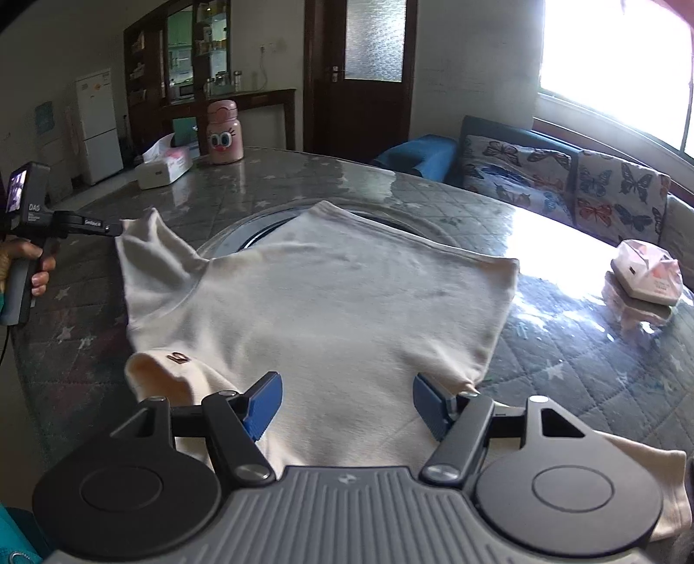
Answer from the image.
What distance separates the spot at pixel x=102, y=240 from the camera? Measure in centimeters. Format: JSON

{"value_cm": 39.0}

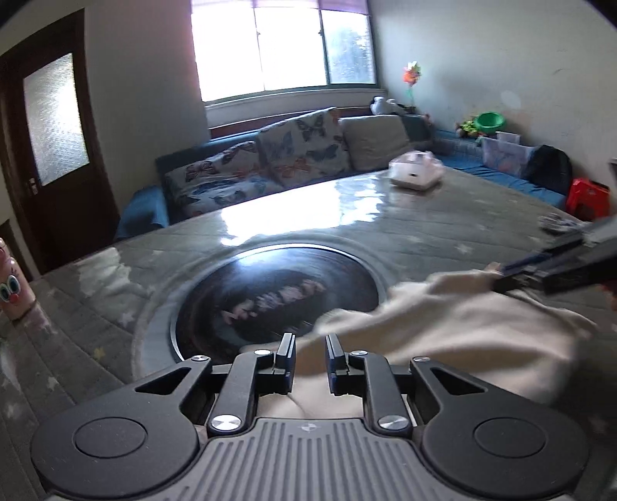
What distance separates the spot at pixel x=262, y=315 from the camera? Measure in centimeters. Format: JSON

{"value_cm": 28.5}

